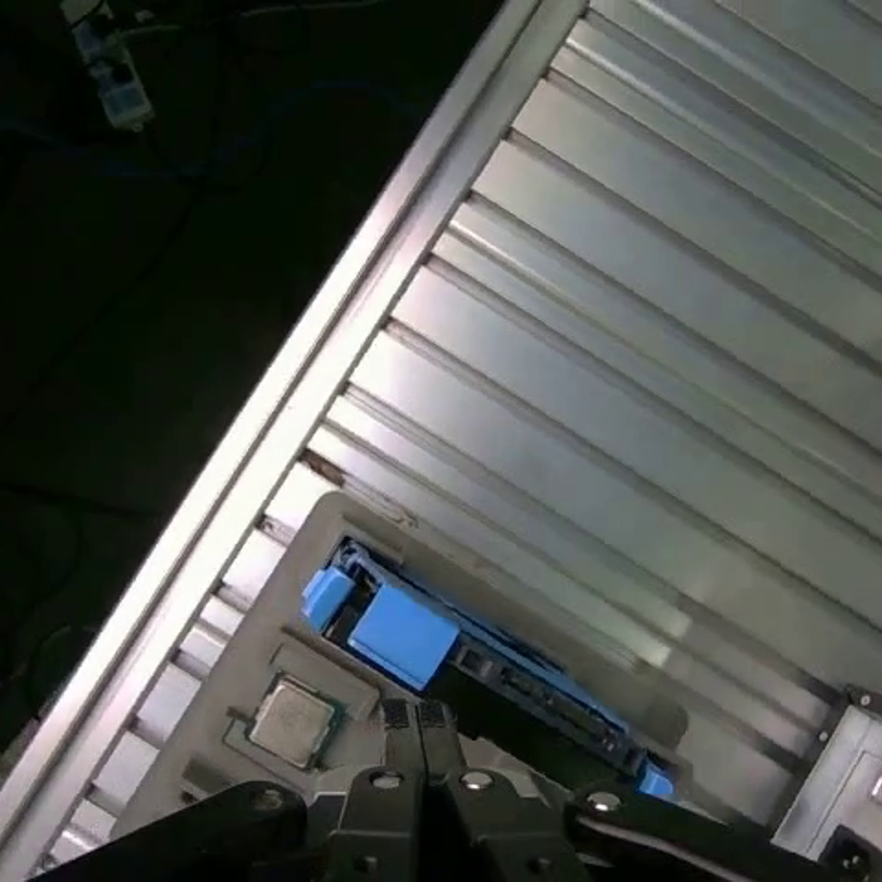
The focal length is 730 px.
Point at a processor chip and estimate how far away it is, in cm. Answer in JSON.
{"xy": [293, 721], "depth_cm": 34.3}
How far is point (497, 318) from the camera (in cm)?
37.5
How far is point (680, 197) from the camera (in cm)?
38.1
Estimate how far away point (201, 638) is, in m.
0.363
